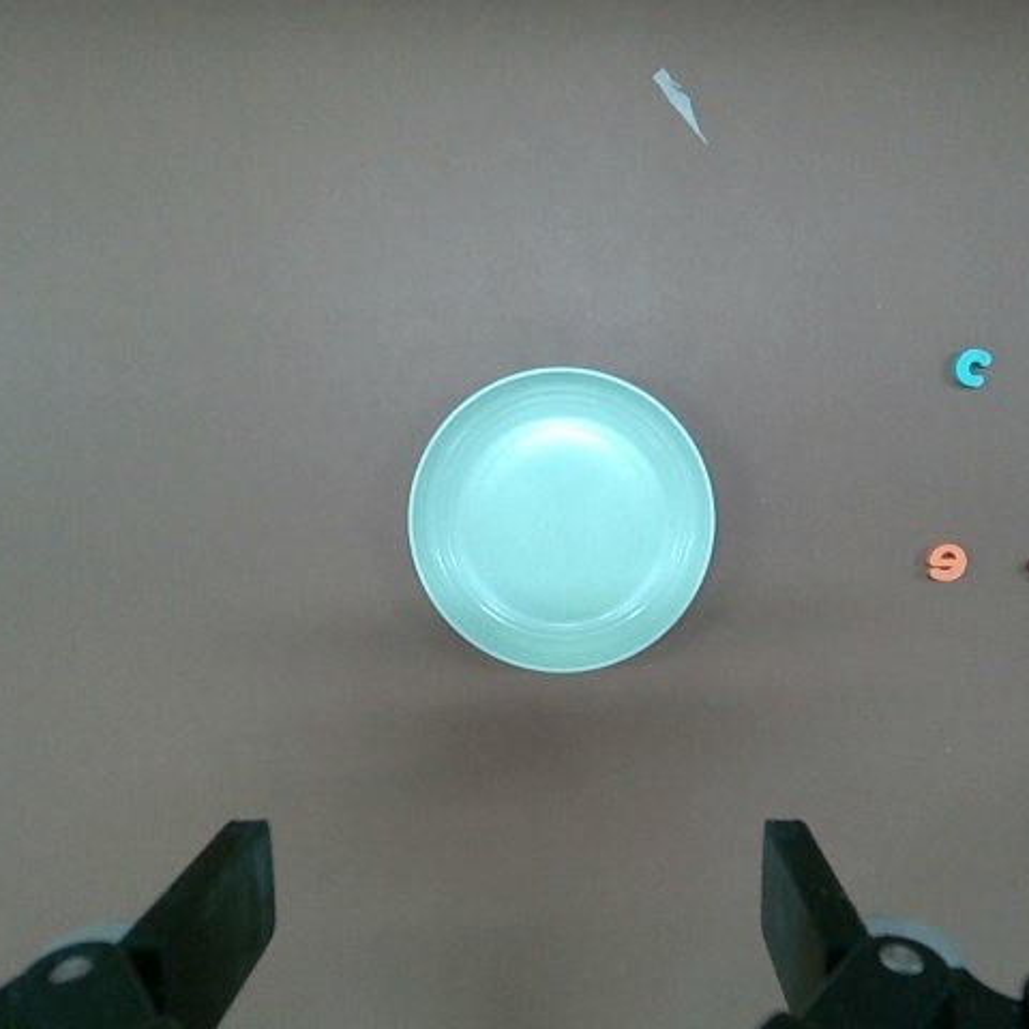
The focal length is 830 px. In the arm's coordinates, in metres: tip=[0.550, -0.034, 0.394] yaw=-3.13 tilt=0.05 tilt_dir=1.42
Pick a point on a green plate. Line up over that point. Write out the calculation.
Green plate: at (562, 494)
Where the gripper would land: (562, 536)
Gap right in the picture ≈ 0.001 m
Gap up in the picture ≈ 0.028 m
Picture right, in the arm's axes = (cos(yaw), sin(yaw)) = (cos(-3.13), sin(-3.13)) = (-1.000, -0.012)
Picture up, in the arm's axes = (-sin(yaw), cos(yaw)) = (0.012, -1.000)
Move = gap right × picture right + gap up × picture up = 0.001 × (-1.000, -0.012) + 0.028 × (0.012, -1.000) = (-0.001, -0.028) m
New position = tip + move = (0.550, -0.034) + (-0.001, -0.028) = (0.549, -0.062) m
Distance to move = √((-0.001)² + (-0.028)²) = 0.028 m
Already lined up (within 0.02 m)? 0.028 ≥ 0.02, so no
